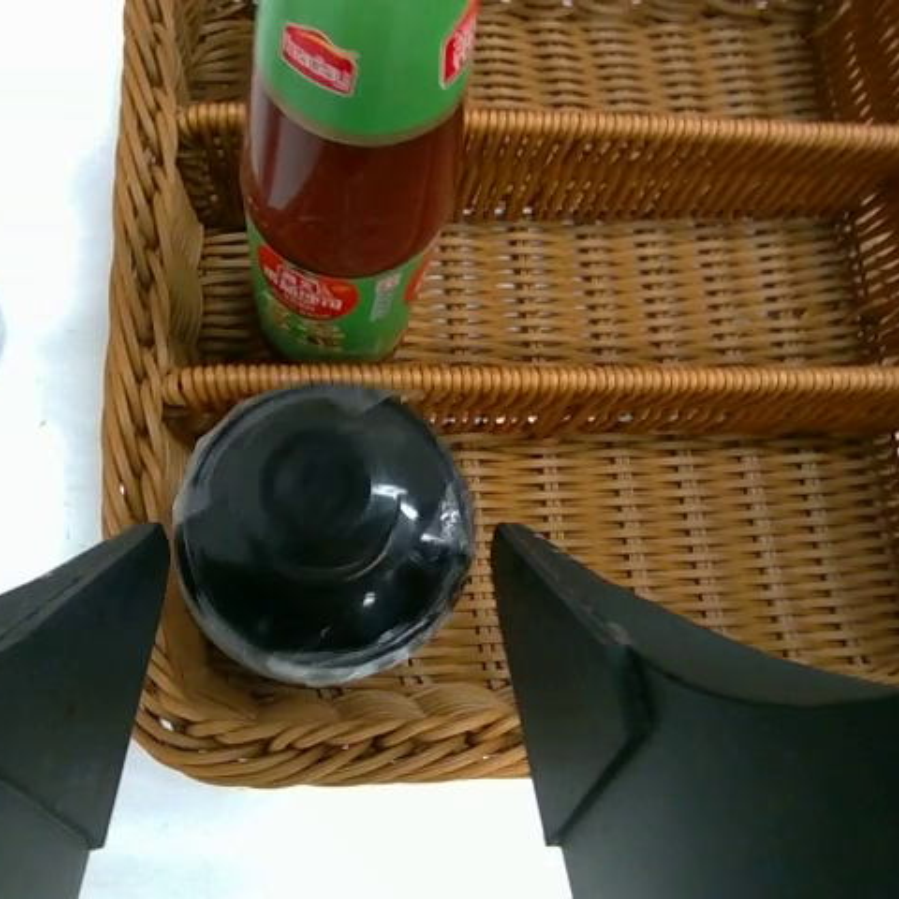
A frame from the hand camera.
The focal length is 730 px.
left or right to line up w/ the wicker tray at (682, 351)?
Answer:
Right.
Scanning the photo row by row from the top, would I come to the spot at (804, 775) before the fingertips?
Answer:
No.
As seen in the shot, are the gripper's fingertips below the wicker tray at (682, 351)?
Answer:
Yes.
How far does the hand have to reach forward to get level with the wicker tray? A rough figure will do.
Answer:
122 mm.
